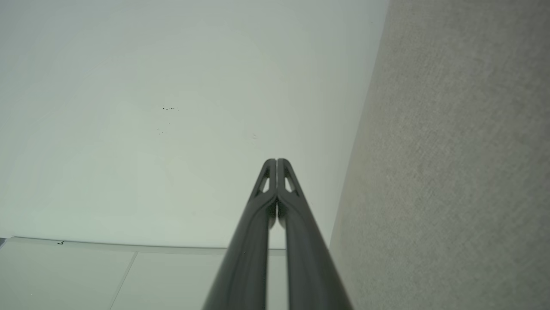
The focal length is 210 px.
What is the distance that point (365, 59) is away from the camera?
0.514m

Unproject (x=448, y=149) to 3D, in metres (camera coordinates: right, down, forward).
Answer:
(0.145, -0.003, 0.171)

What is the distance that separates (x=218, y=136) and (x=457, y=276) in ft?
2.033

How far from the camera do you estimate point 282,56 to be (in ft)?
1.712

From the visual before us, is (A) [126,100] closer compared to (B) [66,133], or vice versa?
(A) [126,100]

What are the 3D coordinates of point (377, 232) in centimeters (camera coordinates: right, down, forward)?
(14.6, 11.4, 29.5)

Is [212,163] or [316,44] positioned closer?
[316,44]

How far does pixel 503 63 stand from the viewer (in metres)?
0.125

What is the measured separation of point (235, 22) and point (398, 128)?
0.433m

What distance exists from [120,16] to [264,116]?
1.403 feet

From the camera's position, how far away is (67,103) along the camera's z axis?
2.039 ft

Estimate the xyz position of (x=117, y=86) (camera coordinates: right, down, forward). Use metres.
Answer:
(-0.445, -0.188, 0.588)

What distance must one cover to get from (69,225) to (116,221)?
0.217m

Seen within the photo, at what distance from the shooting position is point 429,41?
7.62 inches

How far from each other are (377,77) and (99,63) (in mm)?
684

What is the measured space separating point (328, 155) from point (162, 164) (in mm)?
576

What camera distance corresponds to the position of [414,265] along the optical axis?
213 mm

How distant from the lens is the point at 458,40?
160mm

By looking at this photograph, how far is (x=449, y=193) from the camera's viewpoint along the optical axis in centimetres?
16.9

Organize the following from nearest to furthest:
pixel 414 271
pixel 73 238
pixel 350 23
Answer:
pixel 414 271 → pixel 350 23 → pixel 73 238

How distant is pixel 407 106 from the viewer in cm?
22.8

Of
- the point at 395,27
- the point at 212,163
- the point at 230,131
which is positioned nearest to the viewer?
the point at 395,27

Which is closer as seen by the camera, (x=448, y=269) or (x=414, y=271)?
(x=448, y=269)
